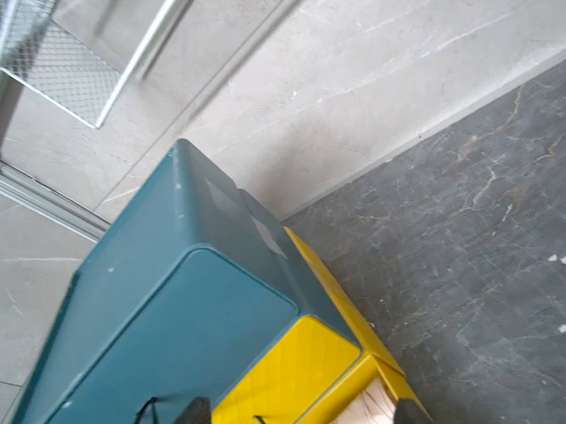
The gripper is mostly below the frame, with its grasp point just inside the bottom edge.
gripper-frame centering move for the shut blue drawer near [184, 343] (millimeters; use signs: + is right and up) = (-67, -21)
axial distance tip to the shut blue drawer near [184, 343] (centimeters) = 5.0
